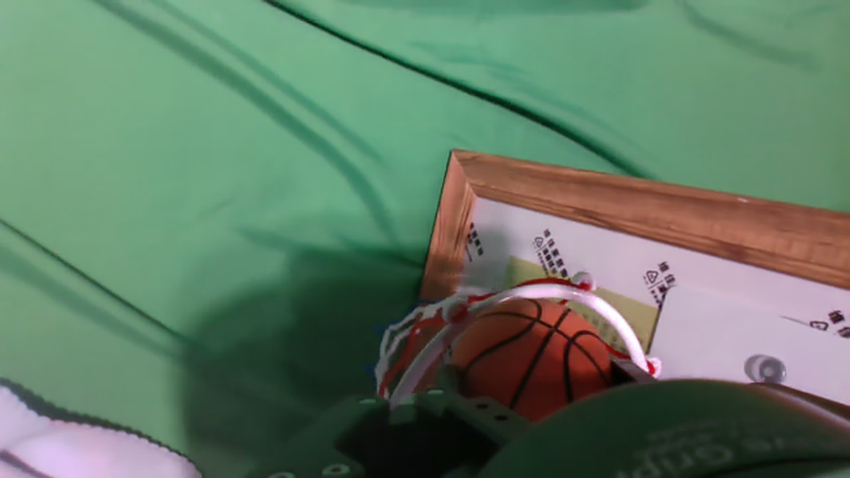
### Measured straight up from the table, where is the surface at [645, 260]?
15.9 centimeters

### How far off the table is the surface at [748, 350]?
21.6 centimeters

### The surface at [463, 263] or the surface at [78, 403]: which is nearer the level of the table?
The surface at [78, 403]

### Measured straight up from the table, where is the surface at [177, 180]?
0.0 centimeters

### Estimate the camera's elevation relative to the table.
42.1 centimeters

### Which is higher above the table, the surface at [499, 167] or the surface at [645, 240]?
The surface at [645, 240]

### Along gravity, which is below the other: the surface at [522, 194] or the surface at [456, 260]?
The surface at [456, 260]

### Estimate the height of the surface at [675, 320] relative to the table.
18.1 centimeters

